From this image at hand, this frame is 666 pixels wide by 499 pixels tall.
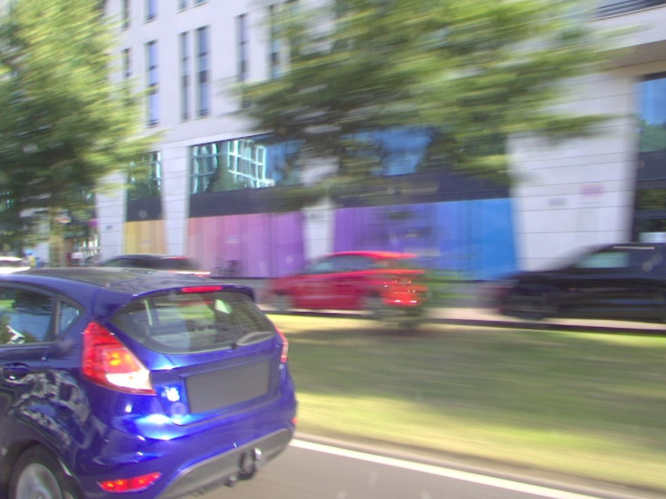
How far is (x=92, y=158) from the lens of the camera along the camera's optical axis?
13753 mm

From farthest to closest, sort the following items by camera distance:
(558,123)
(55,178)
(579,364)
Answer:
(55,178) → (558,123) → (579,364)

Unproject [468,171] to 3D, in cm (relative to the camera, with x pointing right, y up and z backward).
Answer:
(211, 116, -870)

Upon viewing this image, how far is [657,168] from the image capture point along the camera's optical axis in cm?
1860

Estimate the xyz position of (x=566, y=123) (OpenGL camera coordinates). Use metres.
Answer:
(3.61, 1.87, -8.64)

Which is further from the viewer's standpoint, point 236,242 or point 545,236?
point 236,242

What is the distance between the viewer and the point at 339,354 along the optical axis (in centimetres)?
813

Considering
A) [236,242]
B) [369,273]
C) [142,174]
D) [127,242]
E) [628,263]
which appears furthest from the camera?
[127,242]

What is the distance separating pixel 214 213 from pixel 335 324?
2050 centimetres

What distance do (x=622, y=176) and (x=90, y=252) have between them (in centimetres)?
3018

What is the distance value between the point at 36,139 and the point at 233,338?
45.4 feet

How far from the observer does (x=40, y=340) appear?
10.7ft

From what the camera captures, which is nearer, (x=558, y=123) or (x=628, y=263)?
(x=558, y=123)

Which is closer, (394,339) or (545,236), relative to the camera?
(394,339)

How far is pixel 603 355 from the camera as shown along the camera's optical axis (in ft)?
24.5

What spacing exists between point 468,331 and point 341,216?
1632 cm

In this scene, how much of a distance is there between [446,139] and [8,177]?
10309mm

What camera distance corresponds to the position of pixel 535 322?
37.2ft

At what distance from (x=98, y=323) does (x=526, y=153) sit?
20.0m

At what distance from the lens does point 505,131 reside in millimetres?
8173

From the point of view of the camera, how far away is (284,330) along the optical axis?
124 inches

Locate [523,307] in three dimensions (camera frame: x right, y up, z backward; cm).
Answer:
(345, -100, -1005)

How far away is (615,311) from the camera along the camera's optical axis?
9.24 metres
